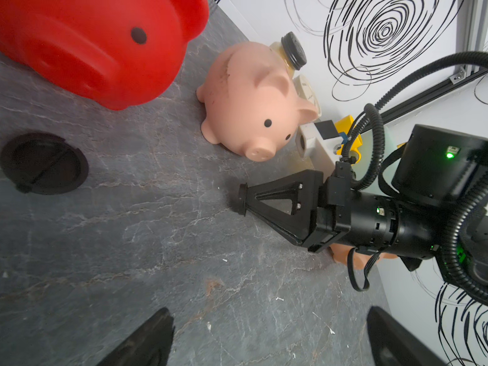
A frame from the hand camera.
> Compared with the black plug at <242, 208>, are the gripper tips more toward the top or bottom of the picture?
bottom
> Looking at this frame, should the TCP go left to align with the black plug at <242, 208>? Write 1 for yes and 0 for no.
1
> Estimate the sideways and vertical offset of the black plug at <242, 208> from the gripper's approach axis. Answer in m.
0.029 metres to the left and 0.037 metres down
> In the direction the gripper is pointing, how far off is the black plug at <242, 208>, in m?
0.142 metres
